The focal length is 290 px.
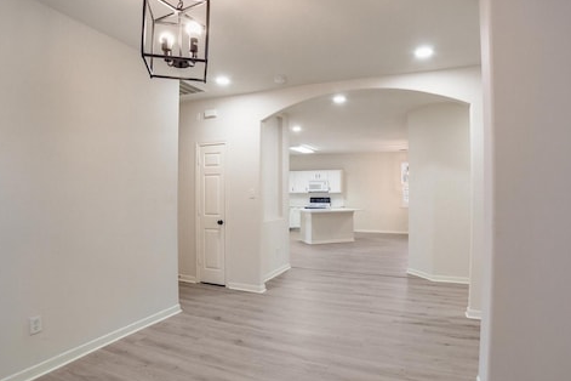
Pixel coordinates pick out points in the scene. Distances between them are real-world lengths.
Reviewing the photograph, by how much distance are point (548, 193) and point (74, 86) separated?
139 inches

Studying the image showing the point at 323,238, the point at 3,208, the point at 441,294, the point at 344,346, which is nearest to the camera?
the point at 3,208

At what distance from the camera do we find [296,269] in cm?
555

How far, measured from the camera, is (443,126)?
4.78 metres

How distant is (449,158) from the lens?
4.68 m

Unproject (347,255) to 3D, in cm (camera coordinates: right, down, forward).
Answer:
(151, 158, 680)

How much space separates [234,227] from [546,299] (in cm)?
365

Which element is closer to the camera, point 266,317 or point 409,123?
point 266,317

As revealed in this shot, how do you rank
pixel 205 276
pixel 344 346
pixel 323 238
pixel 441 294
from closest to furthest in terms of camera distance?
pixel 344 346 < pixel 441 294 < pixel 205 276 < pixel 323 238

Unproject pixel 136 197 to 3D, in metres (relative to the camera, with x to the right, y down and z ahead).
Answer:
(-1.53, 0.08, 3.10)

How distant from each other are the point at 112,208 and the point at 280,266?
10.5 ft

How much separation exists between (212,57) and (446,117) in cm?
378

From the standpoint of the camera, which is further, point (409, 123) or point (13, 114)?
point (409, 123)

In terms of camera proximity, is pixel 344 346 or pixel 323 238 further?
pixel 323 238

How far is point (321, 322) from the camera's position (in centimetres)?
312

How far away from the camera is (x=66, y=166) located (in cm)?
253

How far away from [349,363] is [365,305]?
1419 millimetres

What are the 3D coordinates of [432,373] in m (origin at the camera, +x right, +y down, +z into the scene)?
(1.14, 1.42, 2.10)

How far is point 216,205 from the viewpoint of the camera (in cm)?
462

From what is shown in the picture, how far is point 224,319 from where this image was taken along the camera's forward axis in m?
3.23

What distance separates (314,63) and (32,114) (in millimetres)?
2632

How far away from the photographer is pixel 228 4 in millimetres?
2408

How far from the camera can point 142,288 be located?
3.10 m
